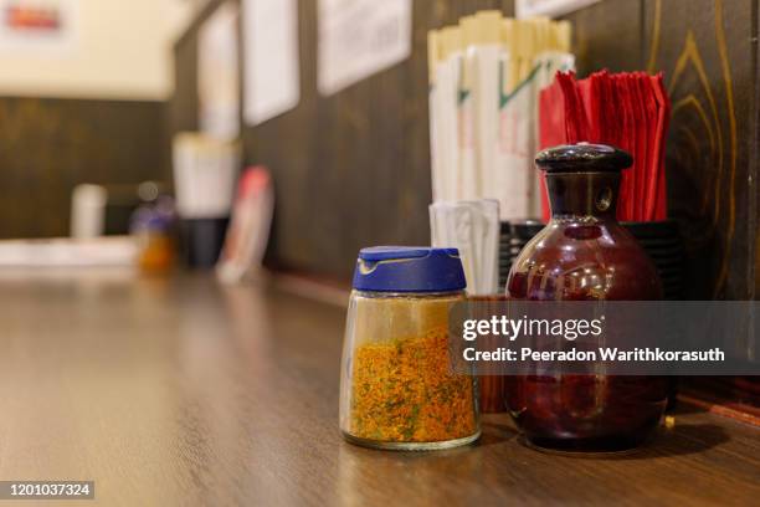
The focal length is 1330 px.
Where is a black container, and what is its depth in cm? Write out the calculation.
Pixel: (203, 241)
Edges: (191, 267), (212, 219)
Size in pixels = √((212 − 191)² + (267 − 219)²) = 52 px
True size ≈ 8.0 cm
Distance from the camera = focal length × true size / size in pixels = 1330 × 8.0 / 52 = 204.6 cm
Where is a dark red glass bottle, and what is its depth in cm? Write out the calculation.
Pixel: (585, 277)
Edges: (583, 143), (588, 449)
Size in pixels = √((588 − 583)² + (449 − 143)²) = 306 px
True size ≈ 14.4 cm
Distance from the camera = focal length × true size / size in pixels = 1330 × 14.4 / 306 = 62.6 cm
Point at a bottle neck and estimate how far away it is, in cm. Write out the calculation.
Pixel: (583, 194)
Edges: (549, 194), (616, 194)
Size in pixels = 616 − 549 = 67 px
True size ≈ 3.2 cm
Distance from the camera = focal length × true size / size in pixels = 1330 × 3.2 / 67 = 63.5 cm
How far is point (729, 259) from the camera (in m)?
0.730
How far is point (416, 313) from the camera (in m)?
0.639
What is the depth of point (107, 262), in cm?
209.3
